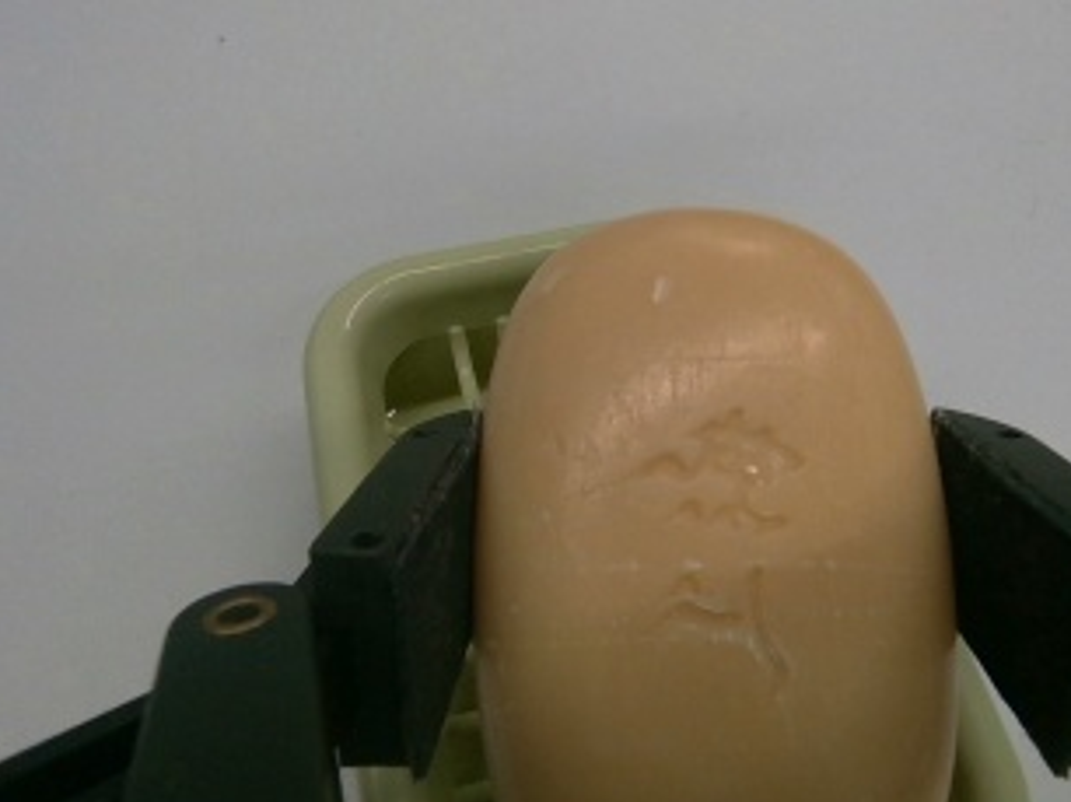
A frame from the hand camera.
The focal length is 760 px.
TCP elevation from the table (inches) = 1.4
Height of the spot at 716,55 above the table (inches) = 0.0
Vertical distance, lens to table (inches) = 5.4
